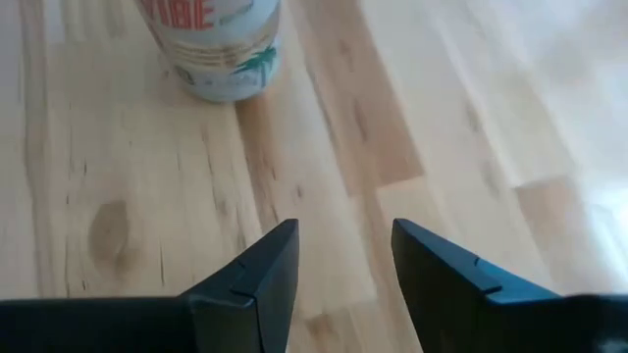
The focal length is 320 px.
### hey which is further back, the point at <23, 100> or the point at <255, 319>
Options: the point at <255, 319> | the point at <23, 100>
the point at <23, 100>

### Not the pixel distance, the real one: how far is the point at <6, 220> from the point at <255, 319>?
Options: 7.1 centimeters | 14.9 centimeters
14.9 centimeters

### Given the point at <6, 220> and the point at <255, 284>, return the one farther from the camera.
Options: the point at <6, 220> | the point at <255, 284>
the point at <6, 220>

